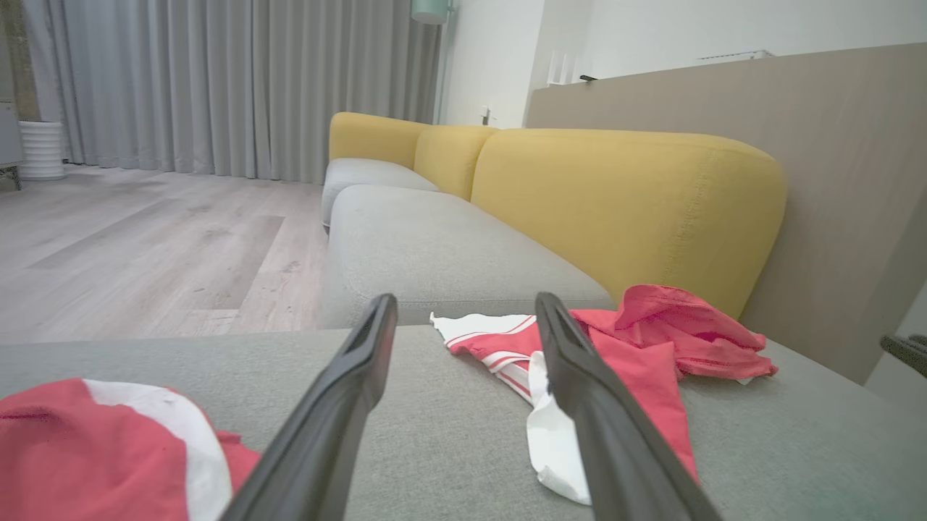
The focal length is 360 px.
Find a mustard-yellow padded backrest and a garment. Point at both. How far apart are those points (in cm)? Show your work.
Mustard-yellow padded backrest: pixel (652, 205), depth ≈ 72.1 cm
Garment: pixel (117, 454), depth ≈ 15.1 cm
Difference in the image plane ≈ 58.8 cm
Depth difference = 72.1 - 15.1 = 57.0 cm
Total distance = √(difference in the image plane² + depth difference²) = √(58.8² + 57.0²) = 81.9 cm
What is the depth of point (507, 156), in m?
1.34
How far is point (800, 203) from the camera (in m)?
0.74
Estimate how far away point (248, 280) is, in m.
1.26
